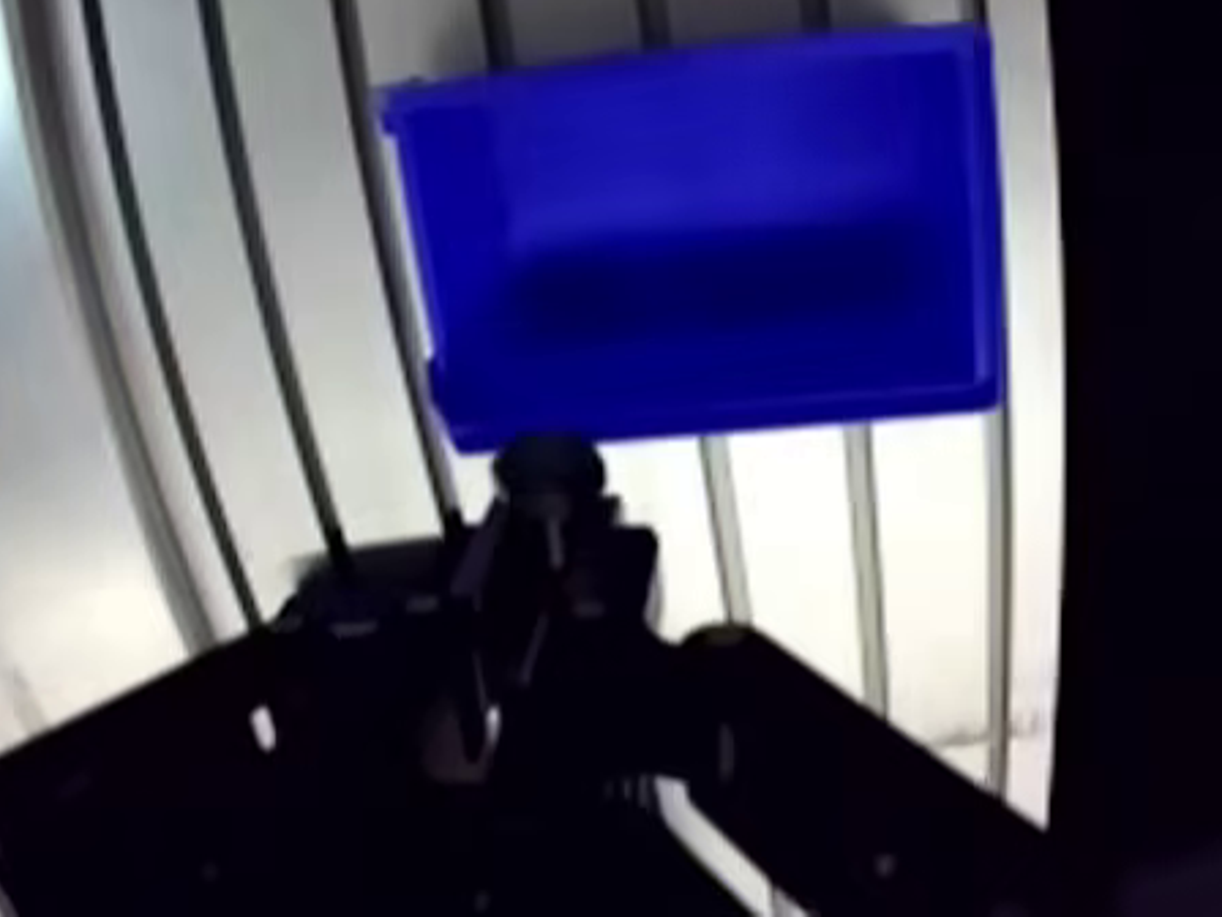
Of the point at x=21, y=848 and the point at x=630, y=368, the point at x=630, y=368 is lower.
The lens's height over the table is 33.4 centimeters.
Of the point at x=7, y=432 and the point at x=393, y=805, the point at x=393, y=805 is higher.
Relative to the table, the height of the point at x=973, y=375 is 7.1 centimeters.
